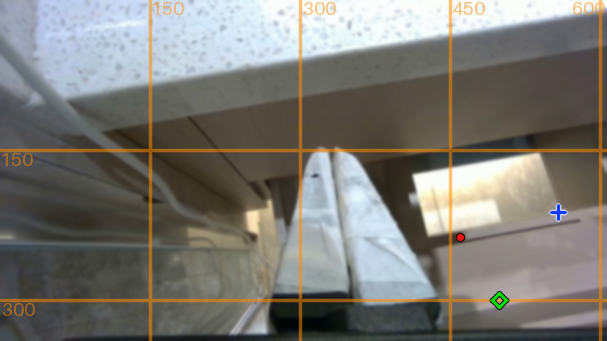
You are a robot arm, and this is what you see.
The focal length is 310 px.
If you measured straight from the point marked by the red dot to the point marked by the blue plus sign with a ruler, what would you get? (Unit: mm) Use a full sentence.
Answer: The segment joining the point marked by the red dot and the point marked by the blue plus sign has a length of 236 millimetres.
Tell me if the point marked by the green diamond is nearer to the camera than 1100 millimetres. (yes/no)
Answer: Yes
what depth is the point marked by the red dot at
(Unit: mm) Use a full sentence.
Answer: The point marked by the red dot has a depth from the camera of 638 millimetres.
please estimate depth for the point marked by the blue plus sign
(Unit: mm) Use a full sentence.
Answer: Measured from the camera, the point marked by the blue plus sign is 660 millimetres away.
